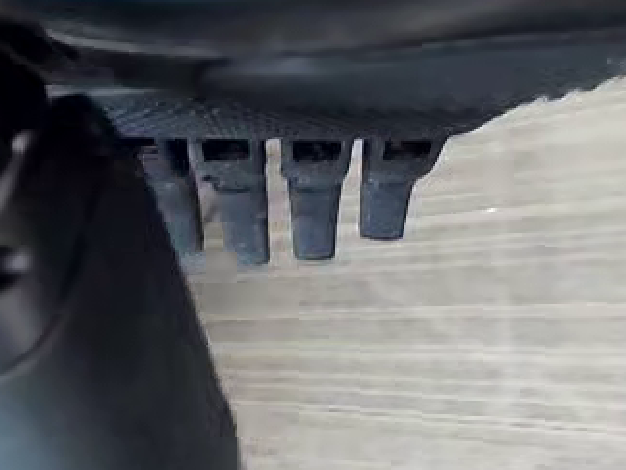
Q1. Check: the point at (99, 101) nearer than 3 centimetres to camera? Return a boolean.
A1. False

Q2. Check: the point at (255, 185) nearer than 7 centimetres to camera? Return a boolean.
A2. False

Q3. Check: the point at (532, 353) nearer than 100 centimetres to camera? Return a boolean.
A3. True

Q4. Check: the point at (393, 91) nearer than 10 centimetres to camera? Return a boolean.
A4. True

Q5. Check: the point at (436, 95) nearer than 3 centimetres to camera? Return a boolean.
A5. False

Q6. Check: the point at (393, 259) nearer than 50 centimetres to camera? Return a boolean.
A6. False

